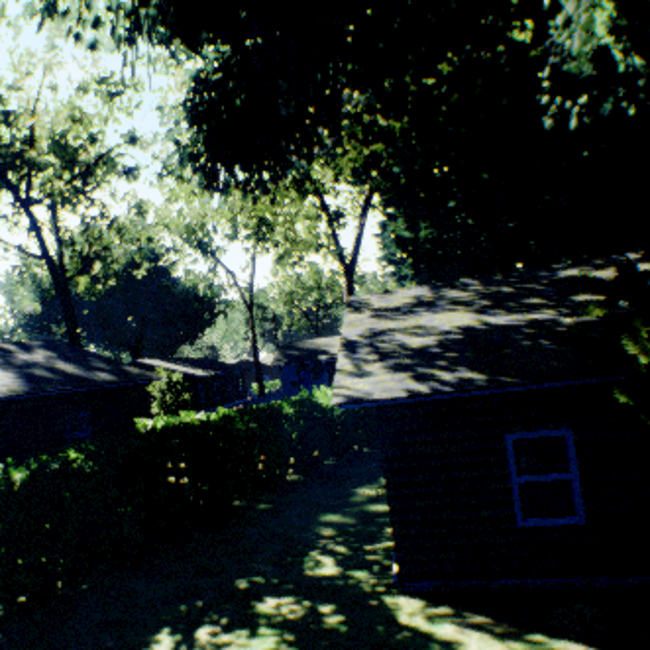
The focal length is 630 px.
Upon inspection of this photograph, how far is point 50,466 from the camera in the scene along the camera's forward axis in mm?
11806

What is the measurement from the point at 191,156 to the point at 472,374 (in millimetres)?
6791

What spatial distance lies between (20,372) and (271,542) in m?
11.1

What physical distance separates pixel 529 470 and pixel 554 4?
1385 cm

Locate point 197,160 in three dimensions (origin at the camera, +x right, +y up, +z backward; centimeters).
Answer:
(-253, 317, -1210)

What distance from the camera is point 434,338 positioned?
499 inches

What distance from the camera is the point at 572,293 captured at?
14.0 meters

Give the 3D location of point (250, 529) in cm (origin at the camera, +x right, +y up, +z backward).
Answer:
(-210, -562, -1684)

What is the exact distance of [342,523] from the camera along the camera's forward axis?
54.7 ft

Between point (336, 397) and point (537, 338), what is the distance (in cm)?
376

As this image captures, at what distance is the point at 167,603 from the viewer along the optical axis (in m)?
11.6

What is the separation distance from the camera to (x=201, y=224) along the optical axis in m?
65.8

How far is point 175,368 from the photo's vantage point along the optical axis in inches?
2228

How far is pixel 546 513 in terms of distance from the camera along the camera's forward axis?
15652 mm

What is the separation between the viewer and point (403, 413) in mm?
11570

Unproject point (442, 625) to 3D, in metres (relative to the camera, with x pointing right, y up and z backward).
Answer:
(1.75, -4.69, -10.00)

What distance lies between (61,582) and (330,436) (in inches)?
587
